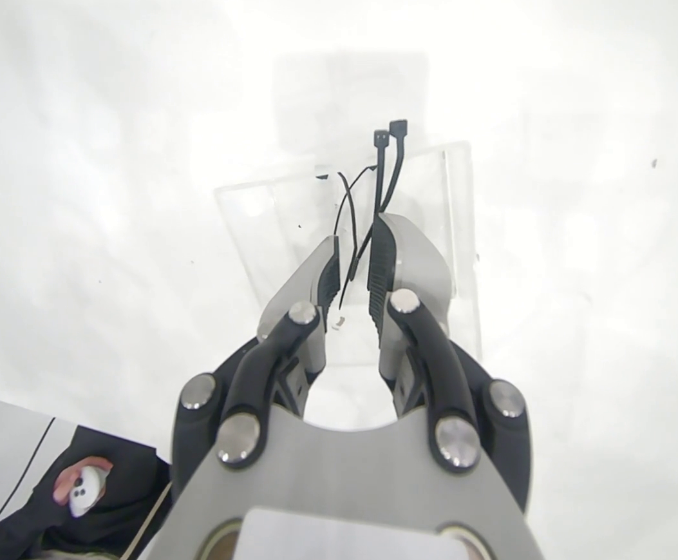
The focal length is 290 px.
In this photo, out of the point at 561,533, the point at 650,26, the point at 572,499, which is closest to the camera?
the point at 650,26

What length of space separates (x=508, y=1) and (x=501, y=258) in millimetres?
105

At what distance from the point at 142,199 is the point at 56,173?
52 mm

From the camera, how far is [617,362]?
0.160 metres

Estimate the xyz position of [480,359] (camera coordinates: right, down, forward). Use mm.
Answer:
(84, 45, 177)

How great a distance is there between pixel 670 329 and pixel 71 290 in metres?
0.361

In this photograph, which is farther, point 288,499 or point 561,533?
point 561,533

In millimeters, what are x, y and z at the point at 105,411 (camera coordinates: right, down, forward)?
(-209, 113, 290)

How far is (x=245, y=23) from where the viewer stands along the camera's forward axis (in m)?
0.105

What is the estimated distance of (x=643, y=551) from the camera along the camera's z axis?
245 mm

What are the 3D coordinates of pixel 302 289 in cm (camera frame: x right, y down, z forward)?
(-1.2, 0.2, 10.0)

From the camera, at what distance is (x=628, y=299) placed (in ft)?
0.457

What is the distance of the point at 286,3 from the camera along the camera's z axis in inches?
3.87

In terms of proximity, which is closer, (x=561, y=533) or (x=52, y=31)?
(x=52, y=31)

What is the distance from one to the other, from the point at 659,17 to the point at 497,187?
0.242ft

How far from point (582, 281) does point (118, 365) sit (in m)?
0.321

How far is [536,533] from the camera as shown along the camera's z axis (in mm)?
258

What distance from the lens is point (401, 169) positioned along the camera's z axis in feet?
0.410

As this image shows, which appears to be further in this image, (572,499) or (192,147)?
(572,499)

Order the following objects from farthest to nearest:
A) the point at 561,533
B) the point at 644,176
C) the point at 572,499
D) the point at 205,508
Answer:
1. the point at 561,533
2. the point at 572,499
3. the point at 644,176
4. the point at 205,508

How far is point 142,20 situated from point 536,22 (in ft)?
0.527

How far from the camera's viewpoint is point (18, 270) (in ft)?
0.690

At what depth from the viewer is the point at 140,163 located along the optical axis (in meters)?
0.150
